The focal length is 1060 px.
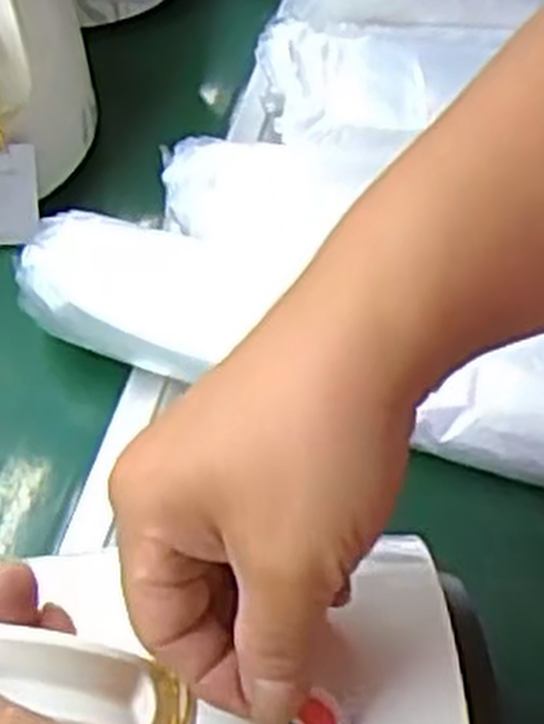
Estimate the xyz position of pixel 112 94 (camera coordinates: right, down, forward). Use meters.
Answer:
(-0.108, -0.183, 0.707)

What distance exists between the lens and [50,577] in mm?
389

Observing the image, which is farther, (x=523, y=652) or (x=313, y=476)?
(x=523, y=652)

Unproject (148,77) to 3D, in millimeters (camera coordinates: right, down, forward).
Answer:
(-86, -199, 724)

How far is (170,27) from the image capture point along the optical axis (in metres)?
0.720

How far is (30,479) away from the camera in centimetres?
53.5

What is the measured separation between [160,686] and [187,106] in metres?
0.525

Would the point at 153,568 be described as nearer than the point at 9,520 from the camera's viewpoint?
Yes

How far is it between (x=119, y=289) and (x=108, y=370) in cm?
5.0

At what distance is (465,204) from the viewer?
0.271 m

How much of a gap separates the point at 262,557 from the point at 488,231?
0.319 feet

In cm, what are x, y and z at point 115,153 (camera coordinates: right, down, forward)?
(-10.7, -14.3, 71.6)

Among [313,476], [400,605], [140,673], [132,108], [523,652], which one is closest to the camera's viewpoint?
[313,476]

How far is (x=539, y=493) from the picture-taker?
52.4 cm

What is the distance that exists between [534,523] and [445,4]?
0.885 feet

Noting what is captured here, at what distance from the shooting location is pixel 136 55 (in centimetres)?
71.1

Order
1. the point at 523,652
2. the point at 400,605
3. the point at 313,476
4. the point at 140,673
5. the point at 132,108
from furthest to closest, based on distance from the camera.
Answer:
1. the point at 132,108
2. the point at 523,652
3. the point at 400,605
4. the point at 140,673
5. the point at 313,476

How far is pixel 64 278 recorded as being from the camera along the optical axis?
1.676 feet

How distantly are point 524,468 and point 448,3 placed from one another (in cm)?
24.7

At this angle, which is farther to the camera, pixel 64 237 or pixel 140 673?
pixel 64 237

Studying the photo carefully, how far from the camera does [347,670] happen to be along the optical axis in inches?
12.81

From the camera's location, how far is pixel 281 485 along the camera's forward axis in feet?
0.879

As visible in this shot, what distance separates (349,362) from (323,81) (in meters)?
0.293
